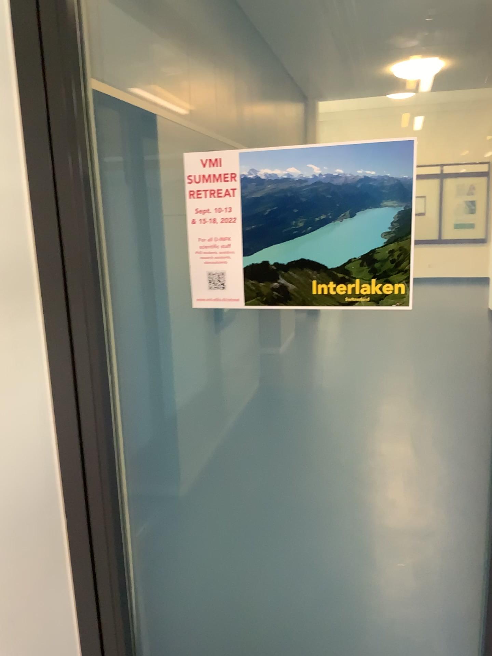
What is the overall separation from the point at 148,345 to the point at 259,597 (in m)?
1.40

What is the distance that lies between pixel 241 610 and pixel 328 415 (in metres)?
2.22

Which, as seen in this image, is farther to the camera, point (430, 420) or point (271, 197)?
point (430, 420)

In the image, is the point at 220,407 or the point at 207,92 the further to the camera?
the point at 220,407

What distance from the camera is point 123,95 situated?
238cm

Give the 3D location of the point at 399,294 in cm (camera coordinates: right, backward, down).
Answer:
(28, -98, -5)

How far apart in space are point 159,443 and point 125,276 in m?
0.96

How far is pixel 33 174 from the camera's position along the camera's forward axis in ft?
3.56

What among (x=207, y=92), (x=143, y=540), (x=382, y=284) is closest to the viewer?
(x=382, y=284)

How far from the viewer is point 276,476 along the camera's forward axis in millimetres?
3340

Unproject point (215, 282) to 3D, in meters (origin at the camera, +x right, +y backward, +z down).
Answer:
(-0.06, -1.08, -0.08)

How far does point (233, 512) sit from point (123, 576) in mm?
1768

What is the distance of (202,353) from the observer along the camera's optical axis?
3521 millimetres

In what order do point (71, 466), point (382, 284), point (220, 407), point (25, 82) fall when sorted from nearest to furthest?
point (382, 284)
point (25, 82)
point (71, 466)
point (220, 407)

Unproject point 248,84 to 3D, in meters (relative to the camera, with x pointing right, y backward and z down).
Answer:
(0.03, -4.49, -1.93)

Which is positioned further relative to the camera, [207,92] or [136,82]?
[207,92]

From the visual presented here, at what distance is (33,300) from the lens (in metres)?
1.11

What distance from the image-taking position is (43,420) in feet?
3.79

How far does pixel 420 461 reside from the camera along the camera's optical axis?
11.4ft

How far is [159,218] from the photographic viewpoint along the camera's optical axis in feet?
9.41

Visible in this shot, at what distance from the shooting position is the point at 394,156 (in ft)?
3.11

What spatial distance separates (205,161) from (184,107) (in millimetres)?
2308

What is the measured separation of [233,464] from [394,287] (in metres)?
2.76
